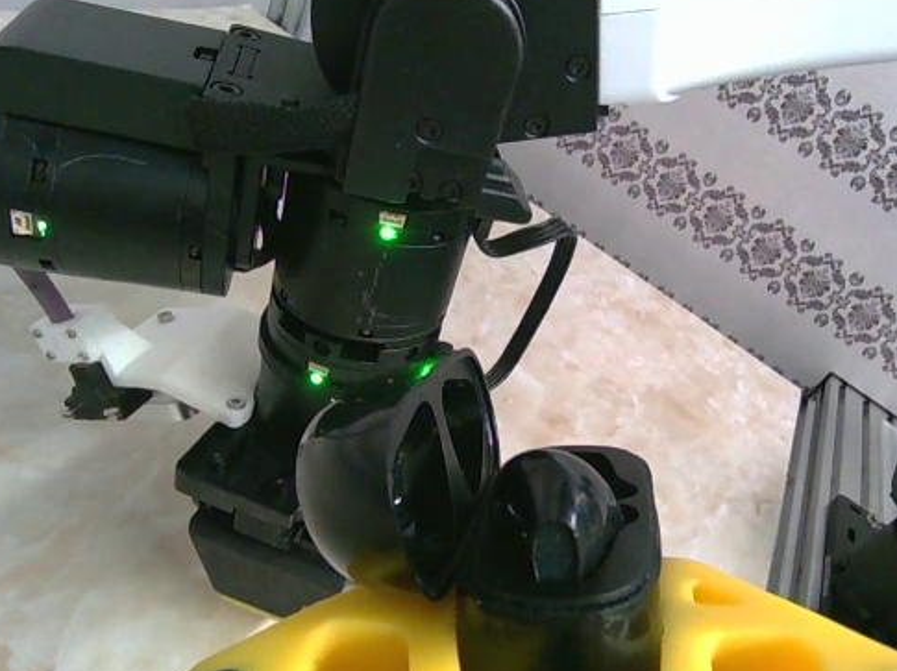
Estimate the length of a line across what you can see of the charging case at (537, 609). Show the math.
True size ≈ 1.9 cm
Edge pixels: (457, 609), (659, 609)
Size in pixels = 659 - 457 = 202 px
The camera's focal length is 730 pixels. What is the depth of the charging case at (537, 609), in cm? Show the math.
Distance = focal length * true size / size in pixels = 730 * 1.9 / 202 = 6.9 cm
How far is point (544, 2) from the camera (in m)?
0.161
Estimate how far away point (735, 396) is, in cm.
64.3
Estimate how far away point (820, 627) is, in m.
0.071
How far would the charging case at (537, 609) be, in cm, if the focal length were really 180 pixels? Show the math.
Distance = focal length * true size / size in pixels = 180 * 1.9 / 202 = 1.7 cm
